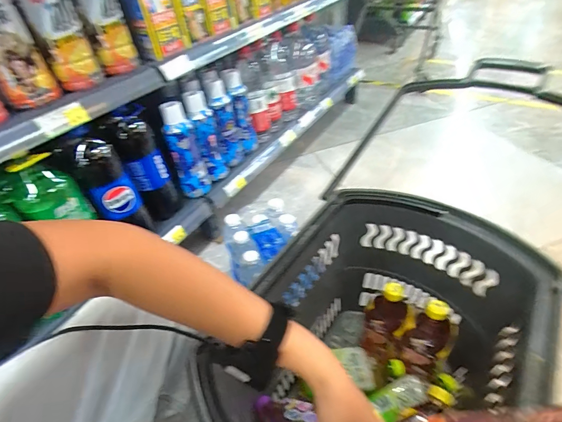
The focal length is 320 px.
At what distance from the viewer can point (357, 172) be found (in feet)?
5.001

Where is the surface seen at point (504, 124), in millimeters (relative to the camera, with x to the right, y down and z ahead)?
(1095, -424, 1573)

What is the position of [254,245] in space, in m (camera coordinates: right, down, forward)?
(-0.064, 0.082, 0.768)

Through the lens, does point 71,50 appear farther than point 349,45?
No

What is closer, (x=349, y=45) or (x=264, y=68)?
(x=264, y=68)

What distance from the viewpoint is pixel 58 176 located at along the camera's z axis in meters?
0.653

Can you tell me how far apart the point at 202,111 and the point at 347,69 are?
1.049m

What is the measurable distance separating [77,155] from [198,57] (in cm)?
40.9

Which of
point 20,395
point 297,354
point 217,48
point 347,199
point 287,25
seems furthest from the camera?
point 287,25

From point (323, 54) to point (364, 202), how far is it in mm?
1125

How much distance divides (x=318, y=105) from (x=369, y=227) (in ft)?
3.238

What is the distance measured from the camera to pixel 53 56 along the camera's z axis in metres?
0.606

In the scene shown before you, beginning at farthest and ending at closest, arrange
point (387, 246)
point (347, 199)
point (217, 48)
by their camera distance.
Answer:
point (217, 48) > point (387, 246) > point (347, 199)

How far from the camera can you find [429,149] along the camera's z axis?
1494 millimetres

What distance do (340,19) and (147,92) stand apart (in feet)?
5.833

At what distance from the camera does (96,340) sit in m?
0.371

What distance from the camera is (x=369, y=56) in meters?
2.513

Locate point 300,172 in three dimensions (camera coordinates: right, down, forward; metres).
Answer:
(0.082, -0.164, 1.363)

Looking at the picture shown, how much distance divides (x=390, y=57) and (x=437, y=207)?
230.0 centimetres

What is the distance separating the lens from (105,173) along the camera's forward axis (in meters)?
0.735

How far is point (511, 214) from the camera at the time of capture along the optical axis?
131.2 centimetres

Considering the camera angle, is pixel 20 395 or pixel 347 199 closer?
pixel 20 395

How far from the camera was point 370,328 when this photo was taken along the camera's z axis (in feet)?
2.069
